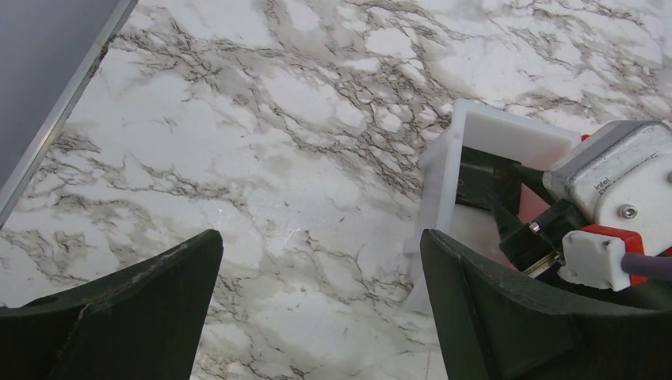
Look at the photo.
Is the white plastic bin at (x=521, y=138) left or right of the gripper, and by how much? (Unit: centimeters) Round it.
It comes to 18 cm to the right.
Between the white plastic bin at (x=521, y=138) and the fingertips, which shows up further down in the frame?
The fingertips are further down in the frame.
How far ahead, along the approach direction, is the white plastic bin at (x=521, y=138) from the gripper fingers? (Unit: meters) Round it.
0.16 m ahead.
